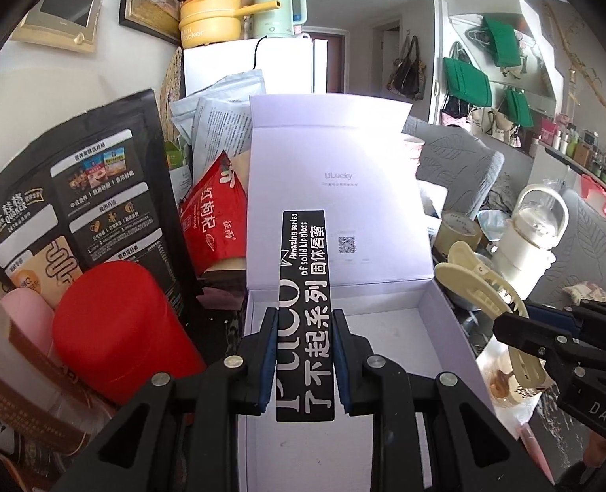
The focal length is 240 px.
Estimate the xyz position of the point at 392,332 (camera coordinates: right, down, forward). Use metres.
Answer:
(0.111, 0.106, 0.270)

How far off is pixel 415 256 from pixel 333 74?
3809mm

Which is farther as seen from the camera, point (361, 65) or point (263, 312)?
point (361, 65)

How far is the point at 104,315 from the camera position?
0.110 metres

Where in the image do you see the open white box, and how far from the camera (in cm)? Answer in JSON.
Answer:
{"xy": [453, 321], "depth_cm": 22.0}

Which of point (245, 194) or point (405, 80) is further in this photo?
point (405, 80)

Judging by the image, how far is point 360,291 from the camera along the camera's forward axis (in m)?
0.270

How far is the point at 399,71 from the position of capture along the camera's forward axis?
1.611 meters

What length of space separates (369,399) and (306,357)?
3.9 centimetres

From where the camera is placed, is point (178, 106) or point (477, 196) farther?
point (477, 196)

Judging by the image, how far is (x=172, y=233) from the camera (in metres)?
0.228

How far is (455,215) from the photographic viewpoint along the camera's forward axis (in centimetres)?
43.1

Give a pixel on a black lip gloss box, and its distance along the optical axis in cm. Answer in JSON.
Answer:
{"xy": [305, 301], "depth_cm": 11.5}

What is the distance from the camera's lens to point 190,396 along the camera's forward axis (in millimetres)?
62

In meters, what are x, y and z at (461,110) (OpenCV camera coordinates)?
(1.215, -1.051, 1.354)

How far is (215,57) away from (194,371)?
2.907ft

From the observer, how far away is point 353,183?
0.965ft

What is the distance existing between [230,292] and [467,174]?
0.605 metres

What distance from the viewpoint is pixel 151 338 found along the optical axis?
0.125 meters
